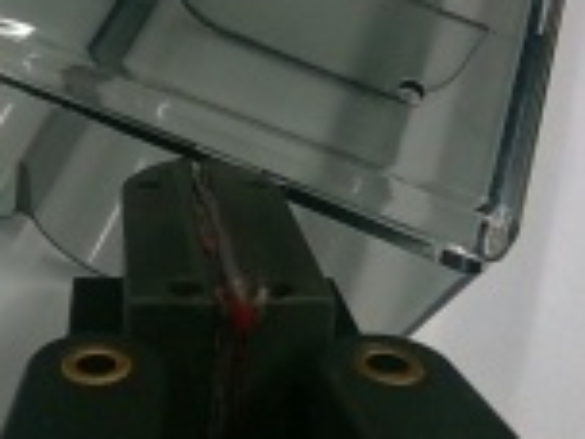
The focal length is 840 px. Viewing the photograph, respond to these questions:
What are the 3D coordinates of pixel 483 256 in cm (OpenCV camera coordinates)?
(2.1, 0.4, 10.3)

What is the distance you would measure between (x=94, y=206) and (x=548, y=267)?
8.7 centimetres

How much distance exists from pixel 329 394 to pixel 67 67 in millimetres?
55

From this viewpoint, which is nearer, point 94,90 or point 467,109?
point 94,90

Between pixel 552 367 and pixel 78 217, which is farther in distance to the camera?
pixel 552 367

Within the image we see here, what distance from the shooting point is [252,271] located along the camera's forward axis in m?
0.079

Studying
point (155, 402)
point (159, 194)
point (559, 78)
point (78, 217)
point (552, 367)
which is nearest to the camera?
point (155, 402)

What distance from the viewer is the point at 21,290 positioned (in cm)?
13.4

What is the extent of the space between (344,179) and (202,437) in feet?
0.126

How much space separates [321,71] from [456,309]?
52mm

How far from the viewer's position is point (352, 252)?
10.9cm

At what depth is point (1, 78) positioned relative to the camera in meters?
0.100

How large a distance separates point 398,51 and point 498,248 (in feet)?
0.243

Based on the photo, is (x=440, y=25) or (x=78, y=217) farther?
(x=440, y=25)

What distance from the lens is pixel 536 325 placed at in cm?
15.9

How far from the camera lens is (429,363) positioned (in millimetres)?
76

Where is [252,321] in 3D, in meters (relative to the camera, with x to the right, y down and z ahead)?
(-0.004, 0.009, 0.076)

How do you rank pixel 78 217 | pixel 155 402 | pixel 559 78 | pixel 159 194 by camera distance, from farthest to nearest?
1. pixel 559 78
2. pixel 78 217
3. pixel 159 194
4. pixel 155 402

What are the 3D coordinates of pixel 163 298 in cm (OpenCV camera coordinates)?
(-1.2, 0.7, 7.5)

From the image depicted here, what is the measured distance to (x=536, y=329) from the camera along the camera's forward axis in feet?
0.519

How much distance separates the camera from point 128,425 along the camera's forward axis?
0.206ft

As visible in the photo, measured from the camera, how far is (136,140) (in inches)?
4.00
